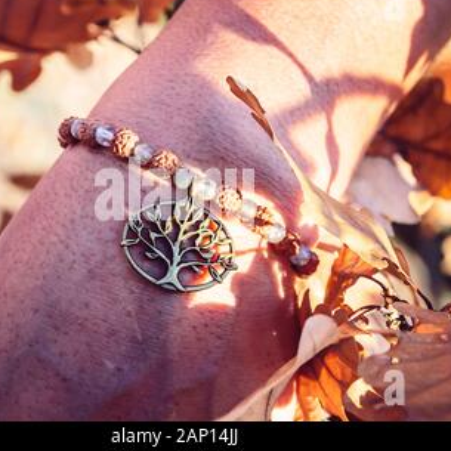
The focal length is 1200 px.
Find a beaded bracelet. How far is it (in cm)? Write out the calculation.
Location: (187, 221)
Edge pixels: (59, 132), (308, 274)
Span in pixels = √((308 - 59)² + (274 - 132)²) = 287 px
True span ≈ 6.5 cm
Distance = focal length × true span / span in pixels = 1200 × 6.5 / 287 = 27.2 cm
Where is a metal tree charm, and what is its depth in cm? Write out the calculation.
Location: (179, 246)
Edge pixels: (124, 228), (235, 265)
Span in pixels = √((235 - 124)² + (265 - 228)²) = 117 px
True span ≈ 2.6 cm
Distance = focal length × true span / span in pixels = 1200 × 2.6 / 117 = 26.7 cm
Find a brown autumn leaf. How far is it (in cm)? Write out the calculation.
Location: (324, 203)
Edge pixels: (226, 77), (386, 266)
Span in pixels = √((386 - 226)² + (266 - 77)²) = 248 px
True span ≈ 5.6 cm
Distance = focal length × true span / span in pixels = 1200 × 5.6 / 248 = 27.1 cm
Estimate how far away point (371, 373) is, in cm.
26.3
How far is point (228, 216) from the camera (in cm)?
27.7
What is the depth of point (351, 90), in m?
0.303
